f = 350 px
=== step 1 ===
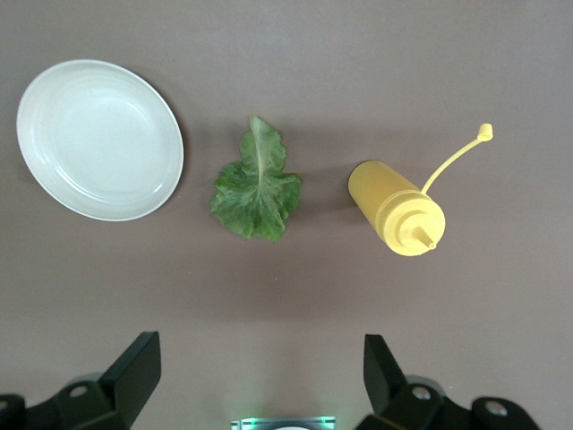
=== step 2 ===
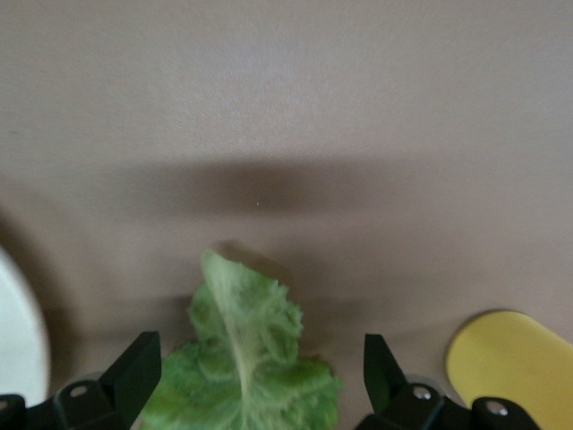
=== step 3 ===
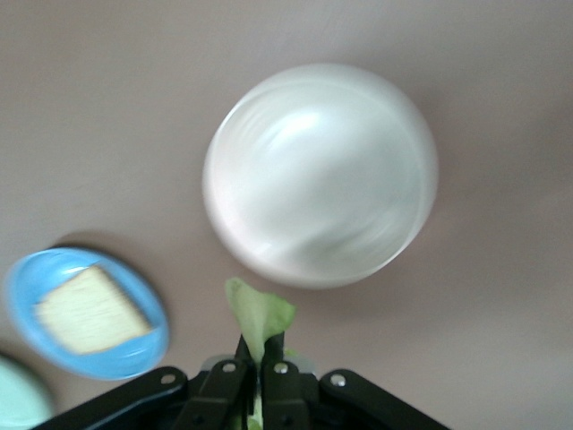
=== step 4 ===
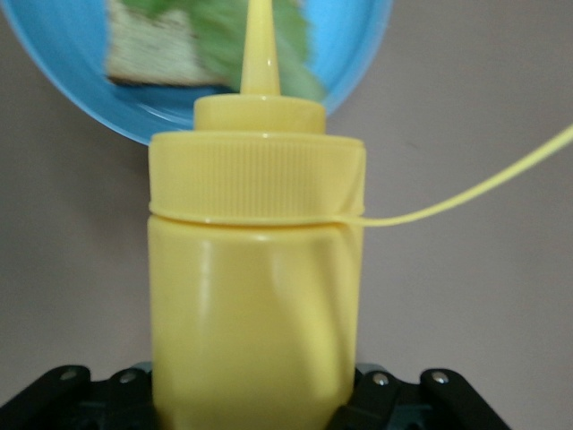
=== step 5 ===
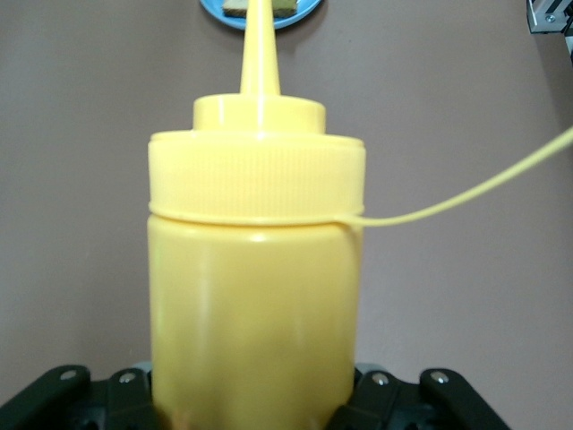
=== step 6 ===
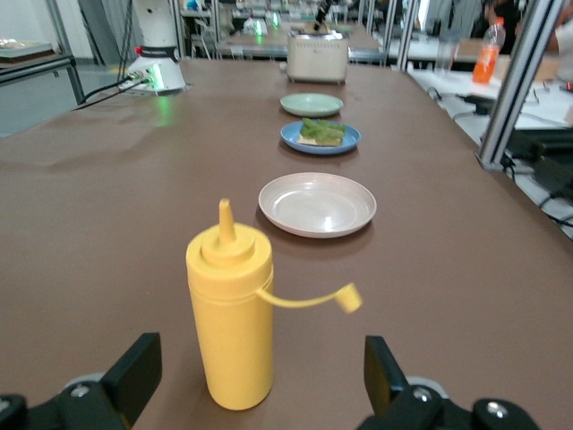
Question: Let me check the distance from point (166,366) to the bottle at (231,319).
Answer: The distance is about 15.9 centimetres.

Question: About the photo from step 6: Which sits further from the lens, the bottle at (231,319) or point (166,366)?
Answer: Point (166,366) is the more distant one.

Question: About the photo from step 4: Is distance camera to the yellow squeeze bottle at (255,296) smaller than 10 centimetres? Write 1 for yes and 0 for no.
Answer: 1

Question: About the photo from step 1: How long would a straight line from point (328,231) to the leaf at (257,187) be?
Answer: Around 12.7 centimetres, point to point.

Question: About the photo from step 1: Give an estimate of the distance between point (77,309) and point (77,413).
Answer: I get 52.8 centimetres.

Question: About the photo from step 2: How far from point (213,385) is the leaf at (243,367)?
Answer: I get 2.8 centimetres.

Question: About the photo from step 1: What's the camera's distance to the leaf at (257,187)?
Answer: It's about 46.2 centimetres away.

